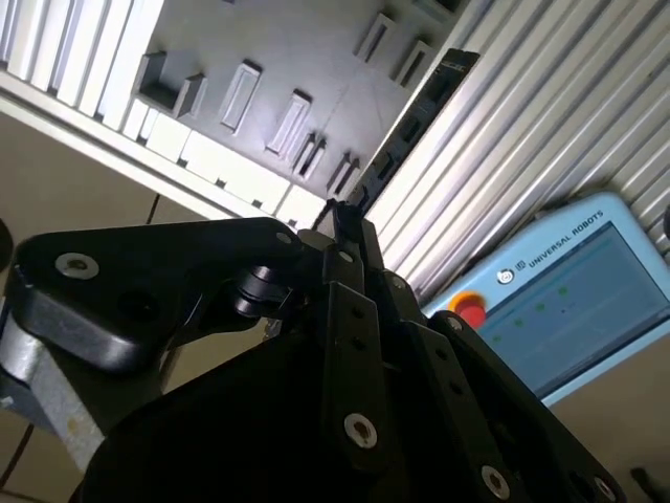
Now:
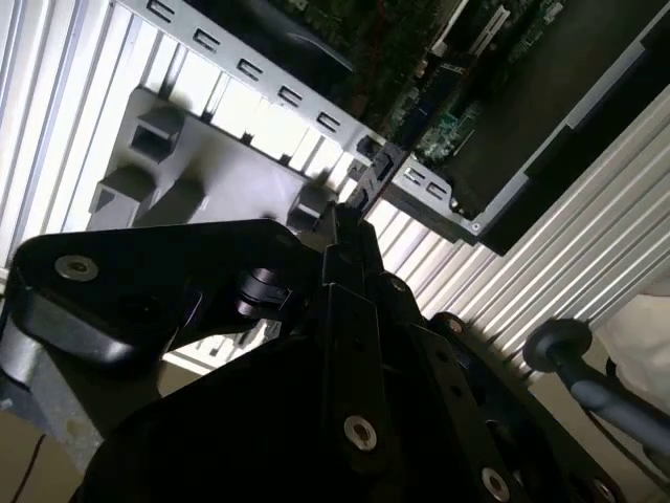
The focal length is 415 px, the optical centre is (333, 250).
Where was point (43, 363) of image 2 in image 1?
on the gripper
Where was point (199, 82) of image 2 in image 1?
out of view
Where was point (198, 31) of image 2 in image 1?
out of view
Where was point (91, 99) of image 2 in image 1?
out of view
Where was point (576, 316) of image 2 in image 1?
out of view
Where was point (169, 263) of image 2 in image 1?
on the gripper
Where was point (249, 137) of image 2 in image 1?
out of view
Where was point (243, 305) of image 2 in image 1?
on the gripper
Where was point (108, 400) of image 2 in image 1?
on the gripper
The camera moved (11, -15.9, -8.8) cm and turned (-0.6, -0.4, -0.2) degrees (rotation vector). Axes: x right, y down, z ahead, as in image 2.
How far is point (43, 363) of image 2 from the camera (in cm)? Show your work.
In image 1: it moves with the camera, so can't triangulate
Depth ~ 6.6 cm
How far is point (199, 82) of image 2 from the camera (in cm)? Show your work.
In image 1: out of view, so can't triangulate
Depth ~ 35.3 cm
